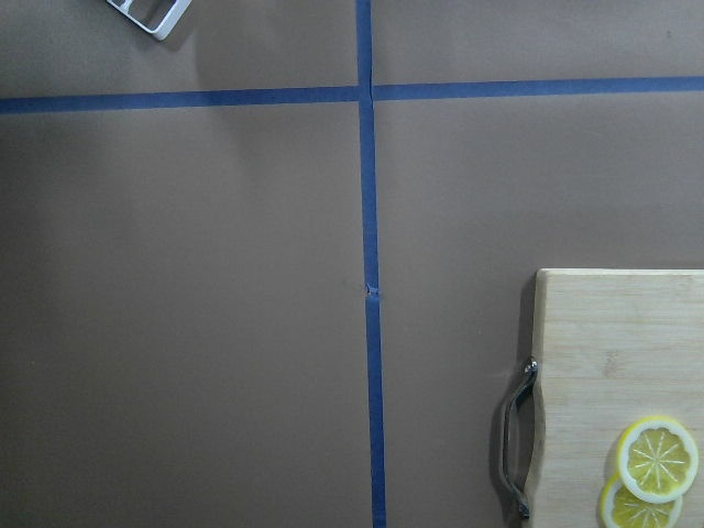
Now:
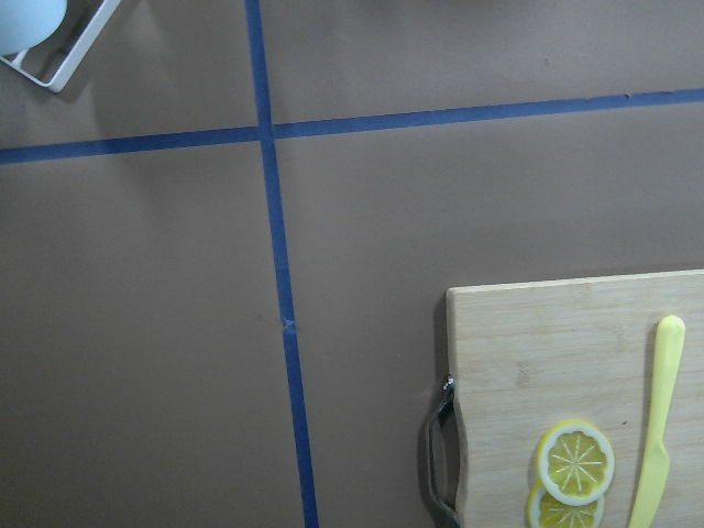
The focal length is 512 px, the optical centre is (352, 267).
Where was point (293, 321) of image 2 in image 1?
[377, 289]
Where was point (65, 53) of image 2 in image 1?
[172, 1]
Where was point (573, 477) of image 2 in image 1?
[653, 474]
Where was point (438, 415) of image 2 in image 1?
[516, 397]
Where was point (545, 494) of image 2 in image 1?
[621, 488]
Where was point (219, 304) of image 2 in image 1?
[305, 265]
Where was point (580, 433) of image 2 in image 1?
[665, 430]
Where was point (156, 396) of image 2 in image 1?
[237, 351]
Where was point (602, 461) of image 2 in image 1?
[685, 461]
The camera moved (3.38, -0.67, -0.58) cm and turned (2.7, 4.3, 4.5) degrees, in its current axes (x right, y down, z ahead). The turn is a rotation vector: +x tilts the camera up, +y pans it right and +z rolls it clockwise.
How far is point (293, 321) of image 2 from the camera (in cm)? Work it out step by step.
Match in image 1: (377, 289)
Lens distortion: small
Without the rotation = (377, 289) rotated by (-2.7, -4.3, -4.5) degrees = (341, 313)
Disparity in x = 341 - 293 = 48 px
Pixels from centre = 341 - 352 = -11 px
Depth = (focal length * move right - pixels from centre * move ahead) / disparity = (512 * 3.38 - (-11) * (-0.58)) / 48 = (1730.56 - 6.38) / 48 = 1724.18 / 48 = 35.9 cm
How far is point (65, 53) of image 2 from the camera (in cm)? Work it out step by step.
Match in image 1: (172, 1)
Lens distortion: small
Without the rotation = (172, 1) rotated by (-2.7, -4.3, -4.5) degrees = (112, 40)
Disparity in x = 112 - 65 = 47 px
Pixels from centre = 112 - 352 = -240 px
Depth = (focal length * move right - pixels from centre * move ahead) / disparity = (512 * 3.38 - (-240) * (-0.58)) / 47 = (1730.56 - 139.2) / 47 = 1591.36 / 47 = 33.9 cm
